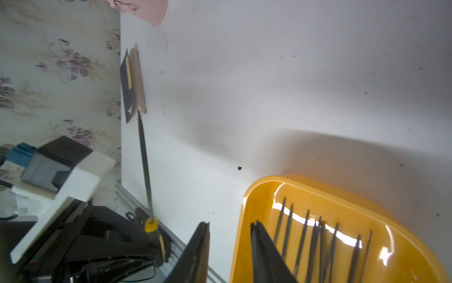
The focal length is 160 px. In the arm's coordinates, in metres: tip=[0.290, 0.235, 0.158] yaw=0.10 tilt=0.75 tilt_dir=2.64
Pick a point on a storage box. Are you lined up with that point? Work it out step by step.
Storage box: at (240, 244)
Going straight down, the gripper lands at: (297, 173)
Offset right in the picture ≈ -0.054 m
Offset up in the picture ≈ -0.087 m
Picture right, in the arm's axes = (cos(yaw), sin(yaw)) = (cos(0.10), sin(0.10)) = (0.995, 0.100)
Picture up, in the arm's axes = (-sin(yaw), cos(yaw)) = (-0.100, 0.995)
Move = offset right × picture right + offset up × picture up = -0.054 × (0.995, 0.100) + (-0.087) × (-0.100, 0.995) = (-0.045, -0.092) m
New position = tip + move = (0.290, 0.235) + (-0.045, -0.092) = (0.245, 0.143) m
Length of the move = √((-0.045)² + (-0.092)²) = 0.102 m
Lined up (within 0.02 m)? 0.102 ≥ 0.02, so no
